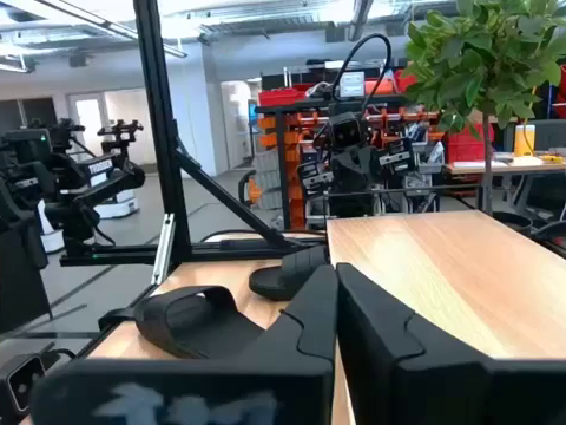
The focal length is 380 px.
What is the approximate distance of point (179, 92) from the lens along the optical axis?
4.655 meters

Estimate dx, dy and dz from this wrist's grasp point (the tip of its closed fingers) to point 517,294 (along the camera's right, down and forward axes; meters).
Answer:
(0.150, 0.039, 0.152)

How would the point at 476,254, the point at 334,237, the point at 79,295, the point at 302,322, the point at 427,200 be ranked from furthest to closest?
1. the point at 79,295
2. the point at 427,200
3. the point at 334,237
4. the point at 476,254
5. the point at 302,322

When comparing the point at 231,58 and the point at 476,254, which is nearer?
the point at 476,254

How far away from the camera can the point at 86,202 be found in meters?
0.821

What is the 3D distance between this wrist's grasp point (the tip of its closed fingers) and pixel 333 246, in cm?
27.9

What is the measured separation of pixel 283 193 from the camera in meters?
2.620

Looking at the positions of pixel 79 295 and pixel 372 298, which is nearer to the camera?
pixel 372 298

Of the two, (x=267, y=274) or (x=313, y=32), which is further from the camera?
(x=313, y=32)

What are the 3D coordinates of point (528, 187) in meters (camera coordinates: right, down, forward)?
(1.608, -0.166, 2.420)

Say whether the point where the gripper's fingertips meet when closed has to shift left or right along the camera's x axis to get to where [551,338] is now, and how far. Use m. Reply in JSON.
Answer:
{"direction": "right", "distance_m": 0.137}

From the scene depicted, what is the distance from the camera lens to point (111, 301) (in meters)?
2.419

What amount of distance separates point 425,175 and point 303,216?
823 mm

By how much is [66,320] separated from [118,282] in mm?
512

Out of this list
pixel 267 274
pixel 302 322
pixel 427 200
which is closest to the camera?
pixel 302 322

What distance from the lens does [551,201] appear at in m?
2.297

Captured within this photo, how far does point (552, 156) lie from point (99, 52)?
464.2cm

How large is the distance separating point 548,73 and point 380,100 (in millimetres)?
1664

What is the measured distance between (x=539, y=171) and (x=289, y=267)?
194.3cm

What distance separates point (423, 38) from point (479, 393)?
56.6 centimetres

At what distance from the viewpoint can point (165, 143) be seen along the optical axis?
737 mm

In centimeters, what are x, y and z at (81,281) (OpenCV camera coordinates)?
(-144.2, 49.6, 277.9)

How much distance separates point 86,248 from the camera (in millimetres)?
828

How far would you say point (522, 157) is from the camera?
85.17 inches

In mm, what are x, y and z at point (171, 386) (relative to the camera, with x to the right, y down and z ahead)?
(-10, 16, 35)

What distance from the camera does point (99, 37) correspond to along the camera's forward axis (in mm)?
4434

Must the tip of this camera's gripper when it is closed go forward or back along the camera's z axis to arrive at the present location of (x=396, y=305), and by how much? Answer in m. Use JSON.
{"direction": "back", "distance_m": 0.033}
